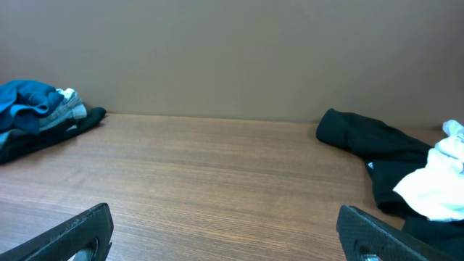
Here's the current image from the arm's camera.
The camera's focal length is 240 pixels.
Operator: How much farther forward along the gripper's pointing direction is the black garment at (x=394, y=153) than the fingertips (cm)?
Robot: Roughly 27.4 cm.
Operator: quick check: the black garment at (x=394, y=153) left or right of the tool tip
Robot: Right.
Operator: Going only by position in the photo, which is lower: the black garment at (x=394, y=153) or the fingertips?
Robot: The fingertips.
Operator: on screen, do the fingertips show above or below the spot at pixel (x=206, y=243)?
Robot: Above.
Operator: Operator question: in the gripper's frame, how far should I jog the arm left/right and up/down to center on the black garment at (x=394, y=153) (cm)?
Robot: Right 27.7 cm, down 12.9 cm.
